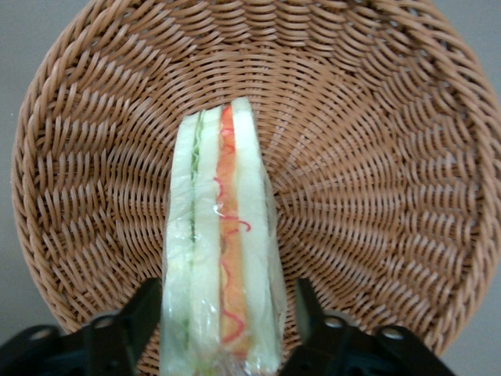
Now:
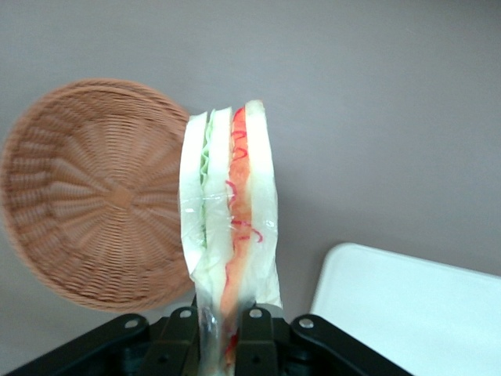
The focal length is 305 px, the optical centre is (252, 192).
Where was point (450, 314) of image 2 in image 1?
out of view
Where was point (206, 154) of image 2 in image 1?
moved
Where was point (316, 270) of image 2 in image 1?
out of view
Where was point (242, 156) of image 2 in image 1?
moved
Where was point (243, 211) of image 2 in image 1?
moved
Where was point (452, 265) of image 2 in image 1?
out of view
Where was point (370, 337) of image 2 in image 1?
out of view
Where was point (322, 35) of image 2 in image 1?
out of view
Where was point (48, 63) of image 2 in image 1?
out of view
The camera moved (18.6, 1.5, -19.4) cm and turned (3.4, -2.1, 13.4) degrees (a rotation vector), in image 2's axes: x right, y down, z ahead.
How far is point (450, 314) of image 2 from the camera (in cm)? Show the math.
Match in image 1: out of view, so can't triangulate
Depth by eye ≈ 42.7 cm
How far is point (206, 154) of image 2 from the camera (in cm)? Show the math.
Match in image 1: it moved, so can't triangulate
Depth by eye ≈ 16.7 cm
